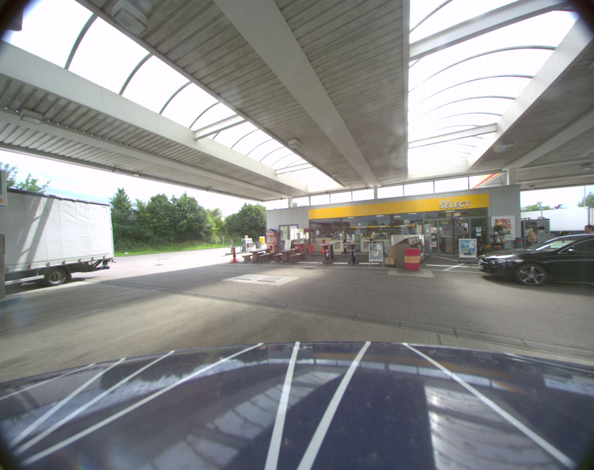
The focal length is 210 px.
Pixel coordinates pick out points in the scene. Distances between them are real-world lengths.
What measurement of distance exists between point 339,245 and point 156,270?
12707mm

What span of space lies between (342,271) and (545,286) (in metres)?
6.48

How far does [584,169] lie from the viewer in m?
11.7

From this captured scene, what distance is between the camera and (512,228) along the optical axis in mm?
11494

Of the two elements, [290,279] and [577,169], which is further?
[577,169]

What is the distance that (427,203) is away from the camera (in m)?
13.4

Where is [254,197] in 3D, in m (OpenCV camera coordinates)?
(-3.72, -3.40, 17.61)

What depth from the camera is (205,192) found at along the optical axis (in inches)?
580

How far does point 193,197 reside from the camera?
33904 millimetres

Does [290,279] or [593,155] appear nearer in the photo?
[290,279]

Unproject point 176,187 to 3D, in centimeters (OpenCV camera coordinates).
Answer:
(-751, -307, 1289)

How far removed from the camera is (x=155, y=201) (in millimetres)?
29585

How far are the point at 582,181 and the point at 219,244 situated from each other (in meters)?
40.1

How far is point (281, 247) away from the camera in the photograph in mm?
18752

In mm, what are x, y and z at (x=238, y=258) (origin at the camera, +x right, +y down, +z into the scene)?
(-5102, 1784, 17871)

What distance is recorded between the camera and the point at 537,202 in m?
74.0

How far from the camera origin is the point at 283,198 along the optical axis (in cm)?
1852

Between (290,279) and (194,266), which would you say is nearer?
(290,279)

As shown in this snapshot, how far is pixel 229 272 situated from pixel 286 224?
8.40m

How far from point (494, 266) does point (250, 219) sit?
3743 centimetres

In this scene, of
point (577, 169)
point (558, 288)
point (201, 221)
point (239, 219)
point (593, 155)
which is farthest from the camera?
point (239, 219)

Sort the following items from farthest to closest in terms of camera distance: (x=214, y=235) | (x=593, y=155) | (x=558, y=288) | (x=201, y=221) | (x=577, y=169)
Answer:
(x=214, y=235)
(x=201, y=221)
(x=577, y=169)
(x=593, y=155)
(x=558, y=288)

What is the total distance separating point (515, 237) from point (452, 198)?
3.73 m
